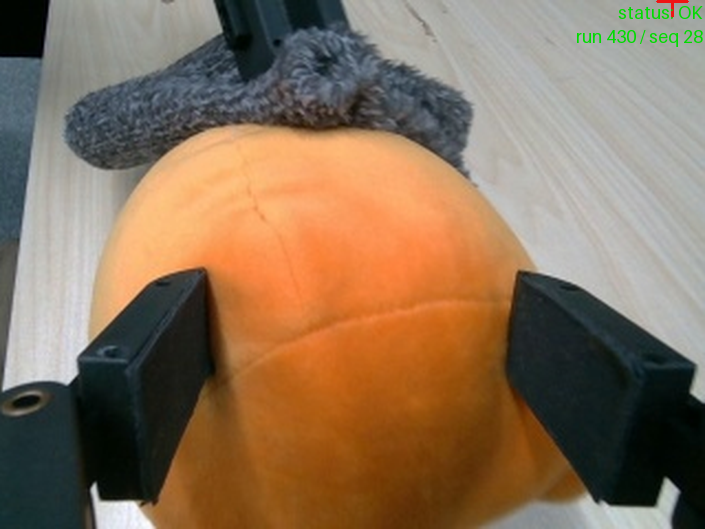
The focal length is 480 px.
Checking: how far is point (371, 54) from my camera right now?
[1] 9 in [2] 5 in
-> 2
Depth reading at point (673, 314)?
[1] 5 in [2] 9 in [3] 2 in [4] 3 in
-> 2
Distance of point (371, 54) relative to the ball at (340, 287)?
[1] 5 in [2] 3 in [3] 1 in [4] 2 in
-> 2
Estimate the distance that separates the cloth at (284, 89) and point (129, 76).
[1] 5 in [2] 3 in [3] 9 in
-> 3
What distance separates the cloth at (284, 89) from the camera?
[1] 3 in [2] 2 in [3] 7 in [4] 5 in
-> 4
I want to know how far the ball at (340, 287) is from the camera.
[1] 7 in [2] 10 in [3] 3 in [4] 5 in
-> 3
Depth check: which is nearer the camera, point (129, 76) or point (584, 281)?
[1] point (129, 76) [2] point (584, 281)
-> 2
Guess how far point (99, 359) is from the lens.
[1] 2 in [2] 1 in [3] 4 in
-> 1
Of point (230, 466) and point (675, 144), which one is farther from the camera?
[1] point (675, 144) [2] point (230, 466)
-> 1
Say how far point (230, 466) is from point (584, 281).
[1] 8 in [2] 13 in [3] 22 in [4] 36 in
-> 1
